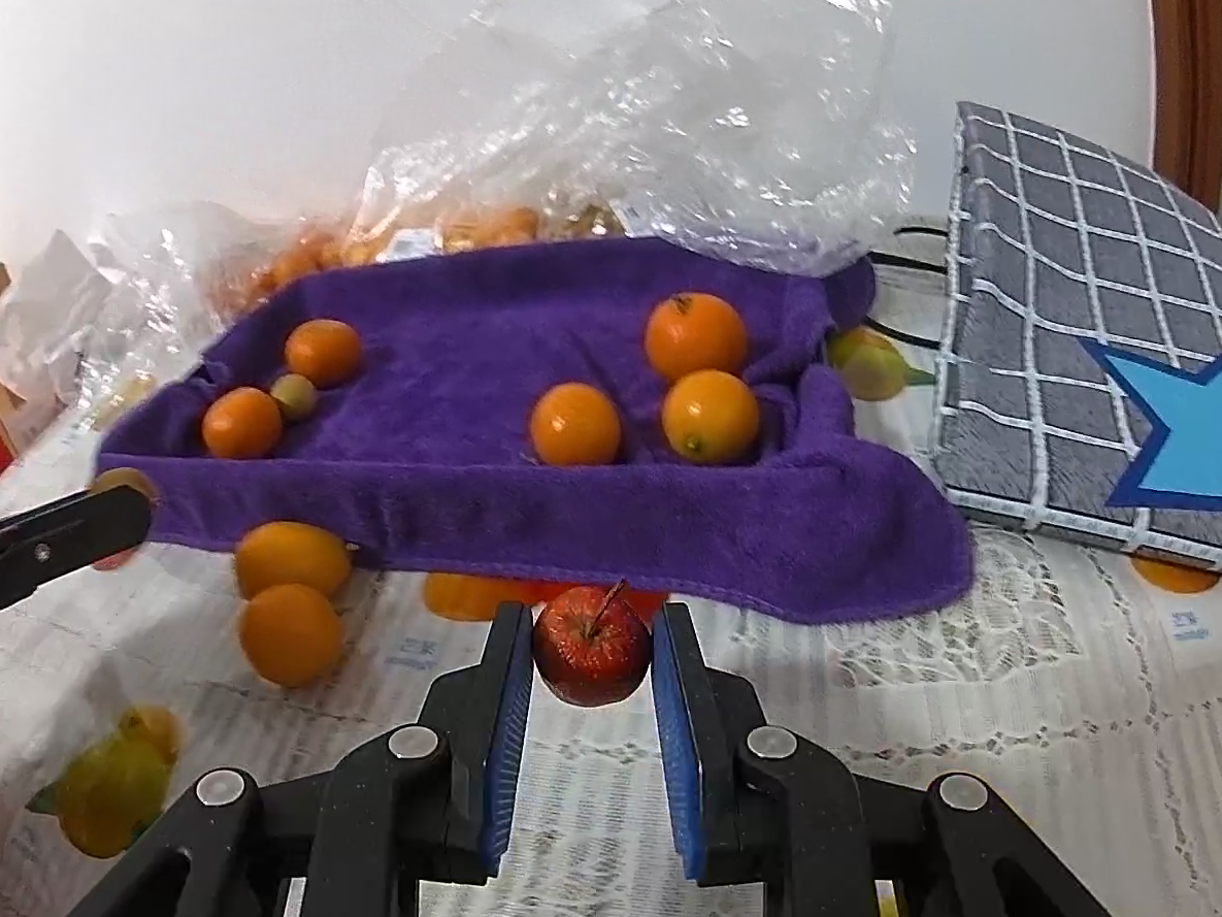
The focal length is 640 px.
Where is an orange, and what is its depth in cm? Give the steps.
Location: (708, 416)
Edge pixels: (662, 413), (758, 420)
Span in the image = √((758 − 662)² + (420 − 413)²) = 96 px
Physical span ≈ 3.3 cm
Depth = focal length × physical span / span in the image = 640 × 3.3 / 96 = 22.0 cm
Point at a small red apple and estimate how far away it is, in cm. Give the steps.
Location: (588, 634)
Edge pixels: (564, 591), (617, 701)
Span in the image = √((617 − 564)² + (701 − 591)²) = 122 px
Physical span ≈ 2.3 cm
Depth = focal length × physical span / span in the image = 640 × 2.3 / 122 = 12.1 cm
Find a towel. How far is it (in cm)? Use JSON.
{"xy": [874, 519], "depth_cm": 16.1}
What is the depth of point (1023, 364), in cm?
22.3
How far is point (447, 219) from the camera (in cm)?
42.8
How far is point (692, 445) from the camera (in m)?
0.21
